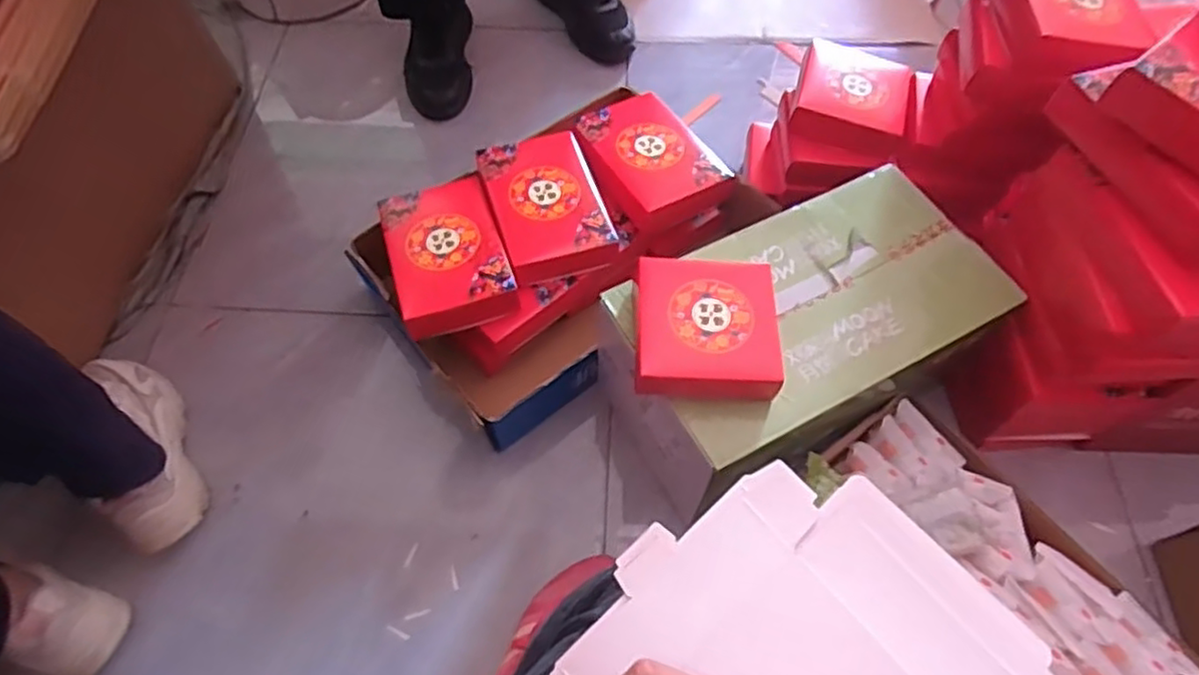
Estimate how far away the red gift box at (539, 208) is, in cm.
86.7
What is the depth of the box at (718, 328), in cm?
66.2
